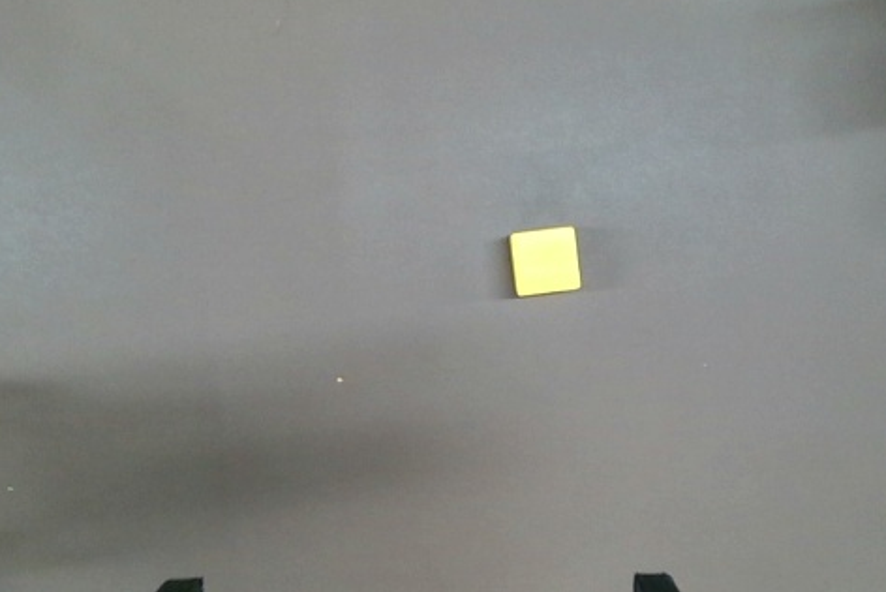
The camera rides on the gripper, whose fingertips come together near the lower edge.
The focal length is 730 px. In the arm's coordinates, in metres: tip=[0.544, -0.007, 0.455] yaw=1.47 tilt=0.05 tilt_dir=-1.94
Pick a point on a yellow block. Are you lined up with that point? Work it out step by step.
Yellow block: pixel (545, 256)
Going straight down, the gripper lands at: (475, 338)
Gap right in the image ≈ 0.056 m
Gap up in the image ≈ 0.069 m
Image right, in the arm's axes = (cos(yaw), sin(yaw)) = (cos(1.47), sin(1.47)) = (0.101, 0.995)
Image up, in the arm's axes = (-sin(yaw), cos(yaw)) = (-0.995, 0.101)
Move = gap right × image right + gap up × image up = 0.056 × (0.101, 0.995) + 0.069 × (-0.995, 0.101) = (-0.063, 0.063) m
New position = tip + move = (0.544, -0.007) + (-0.063, 0.063) = (0.481, 0.056) m
Length of the move = √((-0.063)² + 0.063²) = 0.089 m
Lined up (within 0.02 m)? 0.089 ≥ 0.02, so no
